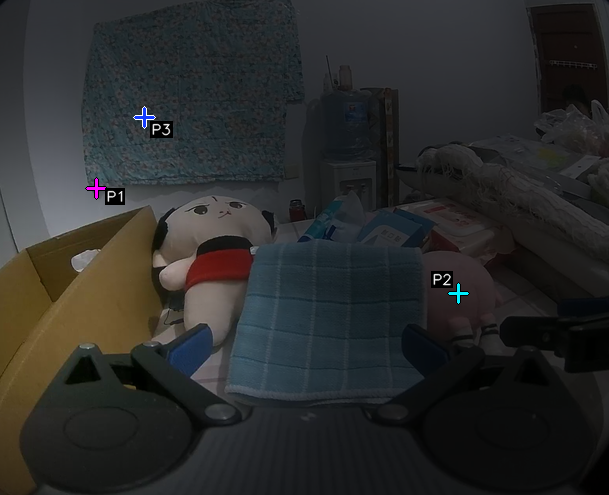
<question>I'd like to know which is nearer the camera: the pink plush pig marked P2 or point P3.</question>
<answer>pink plush pig marked P2</answer>
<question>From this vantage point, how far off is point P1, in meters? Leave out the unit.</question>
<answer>1.441</answer>
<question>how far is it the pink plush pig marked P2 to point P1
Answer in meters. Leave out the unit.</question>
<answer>1.882</answer>
